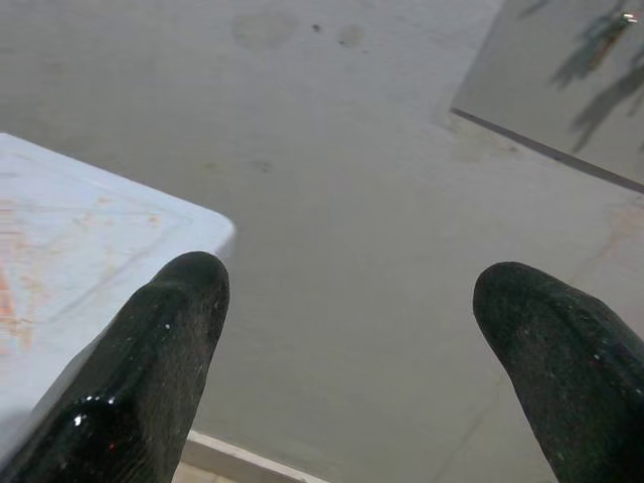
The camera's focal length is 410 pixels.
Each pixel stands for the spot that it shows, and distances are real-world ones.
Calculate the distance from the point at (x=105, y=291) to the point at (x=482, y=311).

23 cm

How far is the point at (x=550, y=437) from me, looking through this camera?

7 cm

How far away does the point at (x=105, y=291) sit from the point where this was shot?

25 cm

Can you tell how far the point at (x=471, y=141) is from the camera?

52 cm

